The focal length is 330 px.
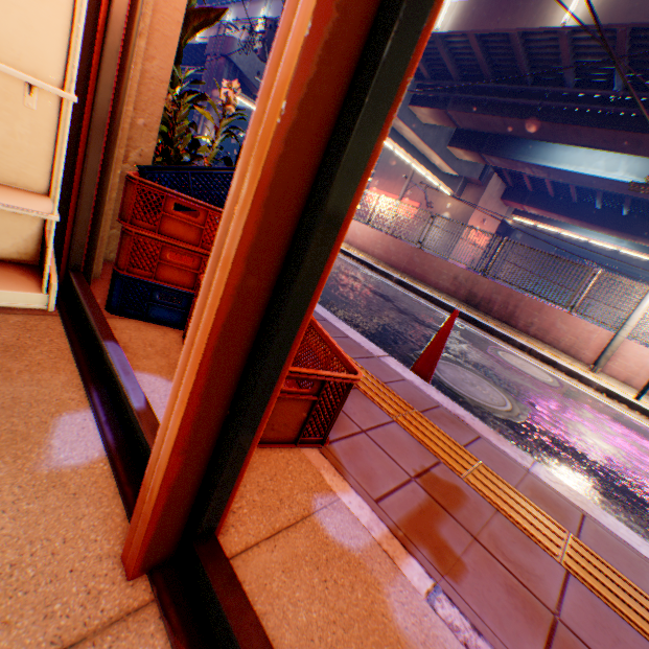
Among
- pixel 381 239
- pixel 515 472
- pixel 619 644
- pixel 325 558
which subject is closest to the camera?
pixel 325 558

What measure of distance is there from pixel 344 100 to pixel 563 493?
259 centimetres

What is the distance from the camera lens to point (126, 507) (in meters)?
0.98

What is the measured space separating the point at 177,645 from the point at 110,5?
2449 mm

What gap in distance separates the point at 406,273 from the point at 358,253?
1.93 m

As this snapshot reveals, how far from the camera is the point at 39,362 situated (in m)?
1.37

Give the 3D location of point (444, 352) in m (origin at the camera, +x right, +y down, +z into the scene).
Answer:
(1.81, 0.43, 5.06)

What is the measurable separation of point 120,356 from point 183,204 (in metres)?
0.89

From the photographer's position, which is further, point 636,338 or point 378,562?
point 636,338

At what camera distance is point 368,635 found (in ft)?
3.08

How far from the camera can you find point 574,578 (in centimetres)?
147

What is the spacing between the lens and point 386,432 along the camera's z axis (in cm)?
195

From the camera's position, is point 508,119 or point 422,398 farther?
point 508,119

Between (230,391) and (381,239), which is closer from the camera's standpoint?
(230,391)

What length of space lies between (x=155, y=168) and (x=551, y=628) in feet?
8.86

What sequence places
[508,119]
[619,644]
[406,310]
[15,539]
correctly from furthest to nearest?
[508,119] → [406,310] → [619,644] → [15,539]

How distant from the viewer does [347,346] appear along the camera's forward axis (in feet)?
9.82

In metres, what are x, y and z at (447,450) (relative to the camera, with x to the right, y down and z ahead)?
(0.74, 0.76, 2.01)

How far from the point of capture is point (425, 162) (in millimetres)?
24642

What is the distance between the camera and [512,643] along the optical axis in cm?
109

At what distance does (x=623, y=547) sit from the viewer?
6.07 ft

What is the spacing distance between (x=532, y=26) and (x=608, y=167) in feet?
30.5

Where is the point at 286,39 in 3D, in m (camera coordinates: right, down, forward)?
(-0.06, -0.42, 0.50)
